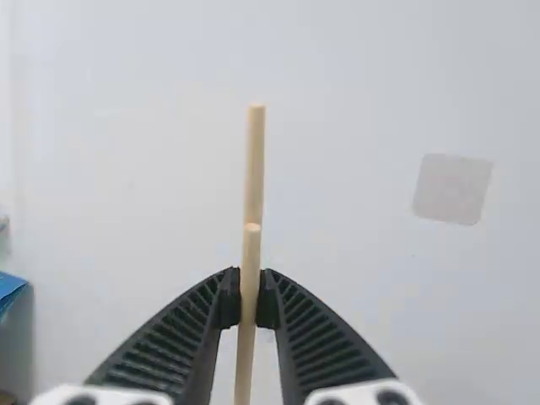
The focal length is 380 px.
[INFO] depth of the spot at <436, 197>: 32.6 cm
[INFO] est. distance the spot at <348, 196> to the spot at <436, 197>: 7.3 cm
[INFO] farther from viewpoint the spot at <16, 48> vs the spot at <309, 59>: The spot at <16, 48>
[INFO] Euclidean the spot at <309, 59>–the spot at <352, 116>: 6.4 cm
[INFO] more distant: the spot at <434, 344> or the spot at <499, 22>: The spot at <434, 344>
[INFO] depth at the spot at <352, 116>: 33.5 cm
